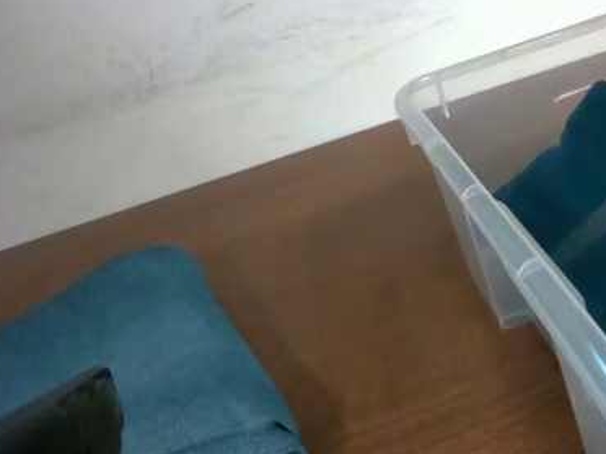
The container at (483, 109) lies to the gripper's right.
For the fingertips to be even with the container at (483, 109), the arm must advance 24.3 centimeters.
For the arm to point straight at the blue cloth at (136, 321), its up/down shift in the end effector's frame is 13.9 centimeters down.
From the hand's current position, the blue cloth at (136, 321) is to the left.
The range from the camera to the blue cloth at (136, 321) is 33.1 centimeters.
